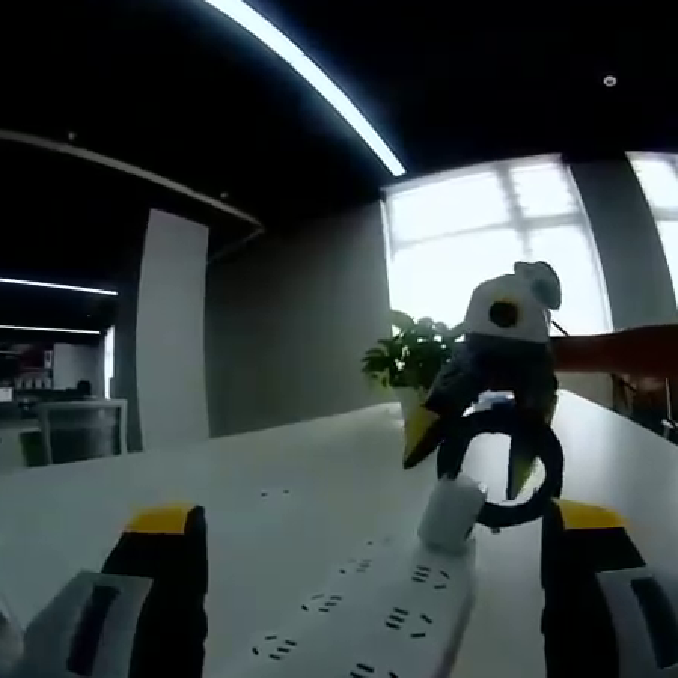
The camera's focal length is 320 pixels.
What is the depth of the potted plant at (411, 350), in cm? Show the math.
Actual size ≈ 25.5 cm
Opposite edges: (387, 386), (432, 320)
Size in pixels = √((432 - 387)² + (386 - 320)²) = 80 px
Depth = focal length × actual size / size in pixels = 320 × 25.5 / 80 = 102.0 cm
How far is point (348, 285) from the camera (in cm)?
255.0
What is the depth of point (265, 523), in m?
0.312
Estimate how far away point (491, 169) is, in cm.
213.2
